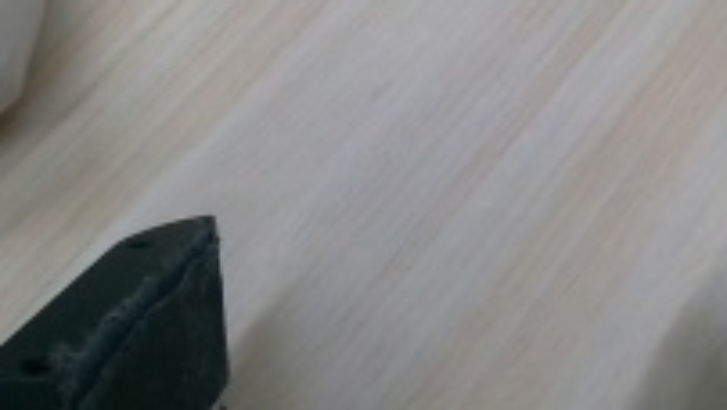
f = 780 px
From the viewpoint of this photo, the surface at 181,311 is 8.2 cm away.
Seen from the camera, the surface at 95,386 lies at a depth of 6.7 cm.
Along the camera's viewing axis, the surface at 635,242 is 11.7 cm out.
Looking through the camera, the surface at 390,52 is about 13.4 cm away.
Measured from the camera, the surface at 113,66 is 13.7 cm away.
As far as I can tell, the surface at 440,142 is 12.6 cm from the camera.
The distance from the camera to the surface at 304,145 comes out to 12.8 cm.
